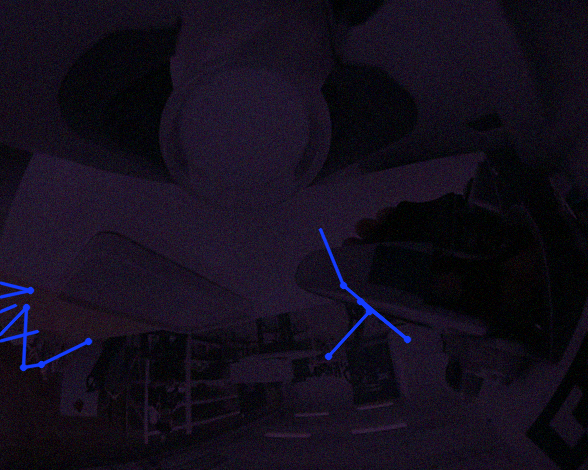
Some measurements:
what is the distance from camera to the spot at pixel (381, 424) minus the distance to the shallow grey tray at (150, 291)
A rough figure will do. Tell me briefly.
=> By about 4.0 metres.
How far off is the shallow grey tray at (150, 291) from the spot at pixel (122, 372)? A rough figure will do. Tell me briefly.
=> ~3.2 metres
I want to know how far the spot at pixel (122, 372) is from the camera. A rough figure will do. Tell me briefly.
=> The spot at pixel (122, 372) sits about 1.9 metres away.
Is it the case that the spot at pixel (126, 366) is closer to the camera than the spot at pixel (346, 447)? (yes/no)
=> yes
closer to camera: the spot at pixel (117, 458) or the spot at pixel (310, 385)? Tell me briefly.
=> the spot at pixel (117, 458)
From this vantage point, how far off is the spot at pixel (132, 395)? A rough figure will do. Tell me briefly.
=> 2.1 metres, roughly.
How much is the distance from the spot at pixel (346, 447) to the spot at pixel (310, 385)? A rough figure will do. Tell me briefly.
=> Just about 2.4 metres.
